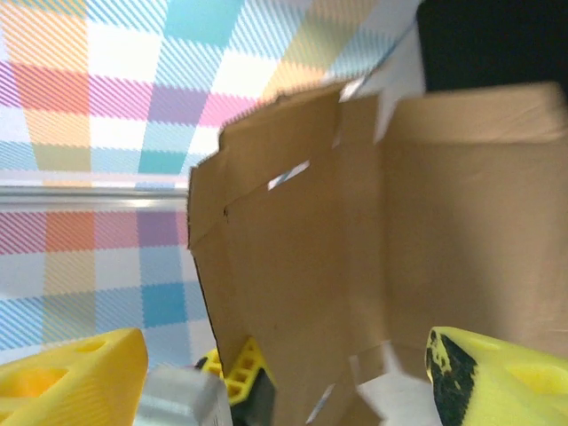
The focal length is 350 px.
1. What's the depth to the black case at 493,40? Measure in cm.
34.6 centimetres.
2. Point 224,365 — depth? Measure in cm.
23.6 centimetres.
3. Quick check: how far is point 514,199 from the black case at 493,40? Measure in cm.
16.6 centimetres.
4. How far is point 385,261 from where the picture was taken? Measure in cm.
39.1 centimetres.
